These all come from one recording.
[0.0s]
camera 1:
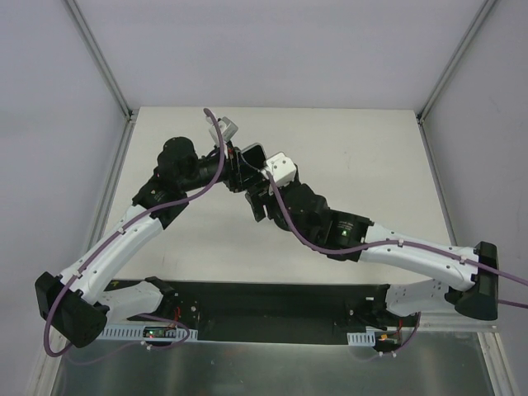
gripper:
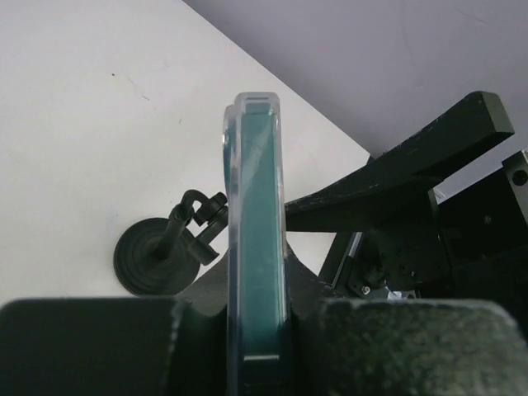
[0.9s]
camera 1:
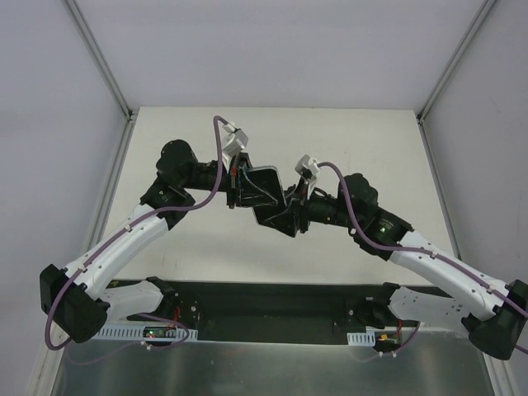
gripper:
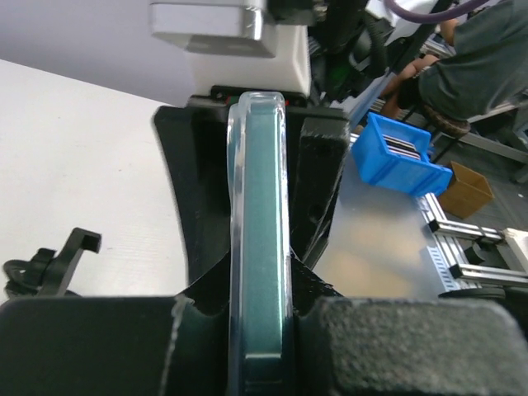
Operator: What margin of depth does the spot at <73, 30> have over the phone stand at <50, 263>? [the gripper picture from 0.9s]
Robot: The extra depth of the spot at <73, 30> over the phone stand at <50, 263> is 383 mm.
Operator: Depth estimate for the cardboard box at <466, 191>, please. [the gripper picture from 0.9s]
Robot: The camera sees the cardboard box at <466, 191> at a depth of 2314 mm.
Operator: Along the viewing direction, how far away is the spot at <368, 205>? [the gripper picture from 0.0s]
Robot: Looking through the camera, the spot at <368, 205> is about 168 mm away.
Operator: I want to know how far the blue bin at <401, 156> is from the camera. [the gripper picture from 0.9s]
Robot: The distance between the lens and the blue bin at <401, 156> is 759 mm.
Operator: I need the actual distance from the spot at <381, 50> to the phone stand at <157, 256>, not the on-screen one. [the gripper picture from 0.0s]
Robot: Straight-line distance, the spot at <381, 50> to the phone stand at <157, 256>: 580 mm.
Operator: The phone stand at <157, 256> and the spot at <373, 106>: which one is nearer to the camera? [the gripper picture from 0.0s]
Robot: Comparing the phone stand at <157, 256> and the spot at <373, 106>, the smaller distance from the camera belongs to the phone stand at <157, 256>.
